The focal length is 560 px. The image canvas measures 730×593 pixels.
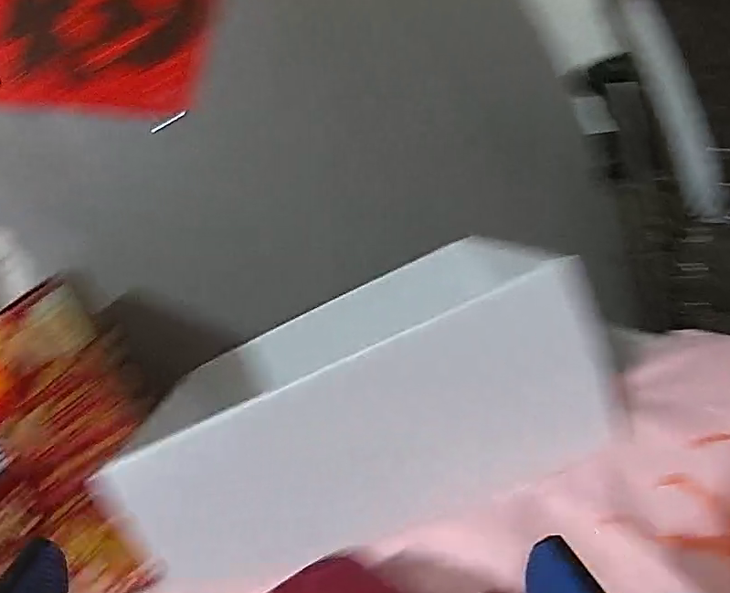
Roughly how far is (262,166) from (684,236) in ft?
1.577

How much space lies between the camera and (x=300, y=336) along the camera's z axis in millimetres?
632

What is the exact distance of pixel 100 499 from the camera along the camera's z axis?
0.438 metres

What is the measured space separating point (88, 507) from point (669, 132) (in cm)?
73.5

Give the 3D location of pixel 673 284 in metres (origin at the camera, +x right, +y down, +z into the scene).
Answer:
(0.338, -0.025, 0.552)

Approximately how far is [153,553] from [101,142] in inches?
18.65

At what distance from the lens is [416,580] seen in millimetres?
308

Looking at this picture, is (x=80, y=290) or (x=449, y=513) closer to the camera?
(x=449, y=513)

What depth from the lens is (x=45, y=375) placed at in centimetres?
42.0

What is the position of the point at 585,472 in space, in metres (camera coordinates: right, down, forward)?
(0.151, 0.112, 0.346)

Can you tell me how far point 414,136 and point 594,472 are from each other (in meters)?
0.464

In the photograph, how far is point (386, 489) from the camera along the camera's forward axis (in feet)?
1.175

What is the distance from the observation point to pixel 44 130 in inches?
23.05

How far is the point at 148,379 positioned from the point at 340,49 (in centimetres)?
46.6

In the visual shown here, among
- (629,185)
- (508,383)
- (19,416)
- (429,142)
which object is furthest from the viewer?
(429,142)

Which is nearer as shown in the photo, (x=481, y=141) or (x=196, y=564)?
(x=196, y=564)

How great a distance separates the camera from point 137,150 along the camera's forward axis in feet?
2.009

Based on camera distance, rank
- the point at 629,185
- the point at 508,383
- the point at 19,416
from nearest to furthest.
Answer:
the point at 508,383 → the point at 19,416 → the point at 629,185

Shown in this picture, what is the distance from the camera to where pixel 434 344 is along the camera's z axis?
0.345m

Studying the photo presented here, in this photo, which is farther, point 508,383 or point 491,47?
point 491,47

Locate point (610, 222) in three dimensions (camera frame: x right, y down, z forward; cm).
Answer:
(34.4, -11.3, 73.4)

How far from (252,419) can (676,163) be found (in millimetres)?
557

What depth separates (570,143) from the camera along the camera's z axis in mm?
716
